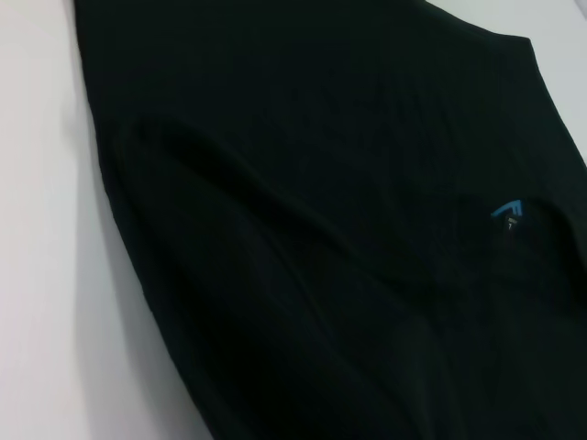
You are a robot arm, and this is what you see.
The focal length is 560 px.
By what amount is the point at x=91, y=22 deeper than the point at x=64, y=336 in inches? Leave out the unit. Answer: 2.9
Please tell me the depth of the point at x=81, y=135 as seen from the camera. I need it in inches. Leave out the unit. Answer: 9.1
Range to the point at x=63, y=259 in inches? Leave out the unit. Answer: 8.0
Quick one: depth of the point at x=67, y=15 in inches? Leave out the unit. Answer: 10.1
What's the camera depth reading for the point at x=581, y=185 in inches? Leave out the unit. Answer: 19.9
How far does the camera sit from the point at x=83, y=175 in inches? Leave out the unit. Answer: 8.8
